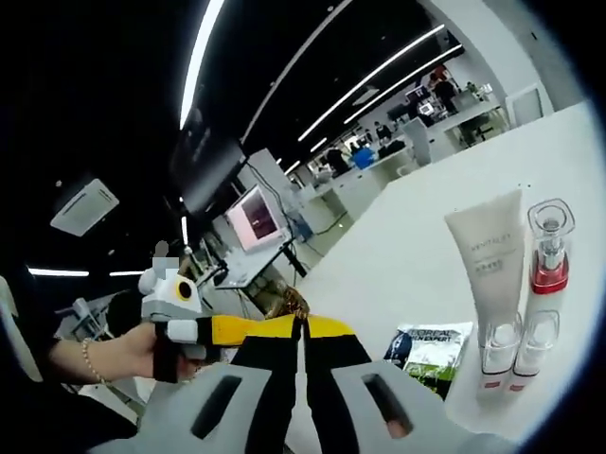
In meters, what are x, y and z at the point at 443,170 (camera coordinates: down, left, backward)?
(-0.246, -0.617, -0.678)

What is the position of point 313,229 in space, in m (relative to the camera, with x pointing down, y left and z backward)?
(0.032, -0.266, -3.903)

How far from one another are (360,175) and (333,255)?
2.20m

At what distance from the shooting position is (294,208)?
13.666 feet

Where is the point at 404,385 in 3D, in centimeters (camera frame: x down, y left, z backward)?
(5.2, -3.4, -4.3)

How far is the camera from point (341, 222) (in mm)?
3841

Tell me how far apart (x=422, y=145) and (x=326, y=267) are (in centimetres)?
180.3

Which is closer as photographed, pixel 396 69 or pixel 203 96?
pixel 203 96

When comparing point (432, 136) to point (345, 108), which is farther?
point (345, 108)

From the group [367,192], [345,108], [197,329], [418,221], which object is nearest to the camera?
[197,329]

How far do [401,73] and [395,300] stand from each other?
5781 mm

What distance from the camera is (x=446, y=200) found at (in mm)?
480

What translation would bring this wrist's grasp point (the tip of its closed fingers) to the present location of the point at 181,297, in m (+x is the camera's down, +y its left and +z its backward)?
(0.033, 0.162, -0.083)

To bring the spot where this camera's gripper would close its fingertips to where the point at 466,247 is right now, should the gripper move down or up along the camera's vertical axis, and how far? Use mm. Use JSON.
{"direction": "up", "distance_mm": 42}

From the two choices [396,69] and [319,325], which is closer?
[319,325]

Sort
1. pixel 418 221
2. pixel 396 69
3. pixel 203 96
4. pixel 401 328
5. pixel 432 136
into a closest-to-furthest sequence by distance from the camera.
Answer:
pixel 401 328
pixel 418 221
pixel 203 96
pixel 432 136
pixel 396 69

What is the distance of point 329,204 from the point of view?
395.5 cm

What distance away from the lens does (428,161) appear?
5.259 feet

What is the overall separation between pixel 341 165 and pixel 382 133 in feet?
5.88

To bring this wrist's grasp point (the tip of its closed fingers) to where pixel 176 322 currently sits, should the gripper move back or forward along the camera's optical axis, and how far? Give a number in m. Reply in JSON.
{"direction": "forward", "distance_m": 0.020}

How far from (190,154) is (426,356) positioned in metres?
0.97

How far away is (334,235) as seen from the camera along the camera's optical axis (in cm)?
344.6

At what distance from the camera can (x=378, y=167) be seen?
2.52 meters

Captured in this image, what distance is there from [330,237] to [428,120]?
374.2 cm

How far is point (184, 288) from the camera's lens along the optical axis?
0.22 metres

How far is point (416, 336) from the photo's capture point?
0.22 meters

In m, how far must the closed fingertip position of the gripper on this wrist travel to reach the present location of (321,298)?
0.39
